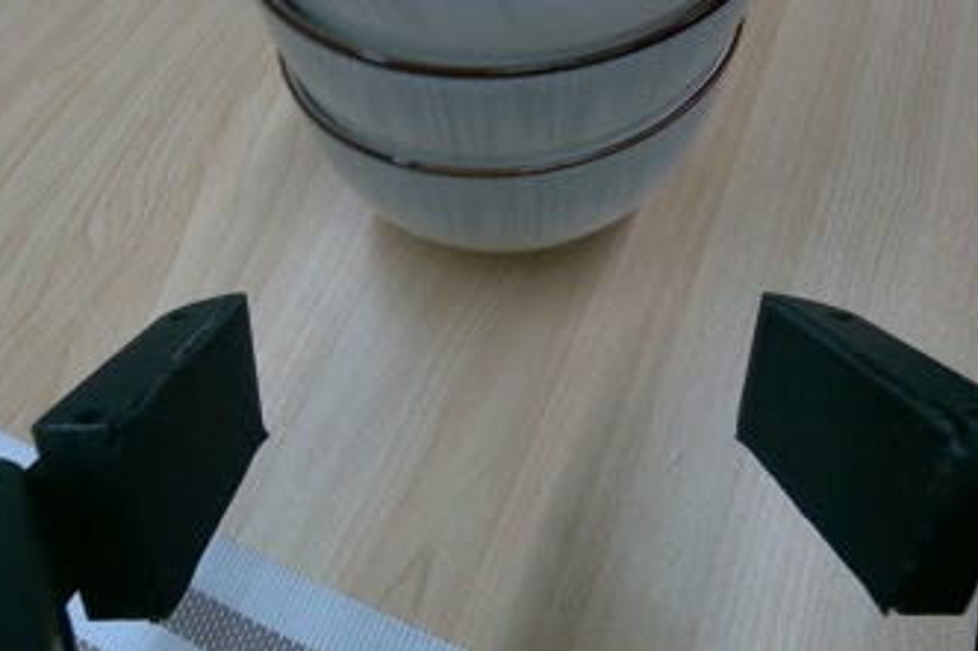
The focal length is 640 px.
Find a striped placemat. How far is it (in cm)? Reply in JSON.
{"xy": [266, 640], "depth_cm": 16.1}
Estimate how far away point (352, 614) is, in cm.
16.1
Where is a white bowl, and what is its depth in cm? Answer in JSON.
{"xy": [443, 113], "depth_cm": 12.4}
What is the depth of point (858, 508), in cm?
7.7
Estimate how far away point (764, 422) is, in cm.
9.5
